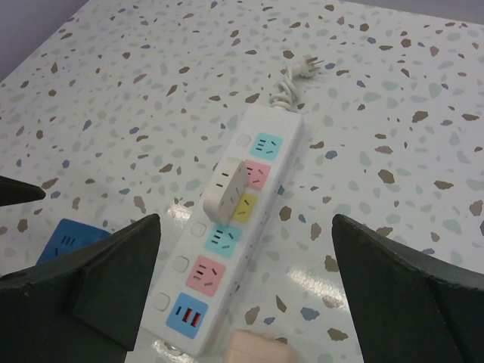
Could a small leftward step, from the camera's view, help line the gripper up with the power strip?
yes

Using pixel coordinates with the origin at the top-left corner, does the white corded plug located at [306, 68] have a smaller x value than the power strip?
no

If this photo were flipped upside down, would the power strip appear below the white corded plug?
no

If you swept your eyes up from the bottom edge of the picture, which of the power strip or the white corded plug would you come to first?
the power strip

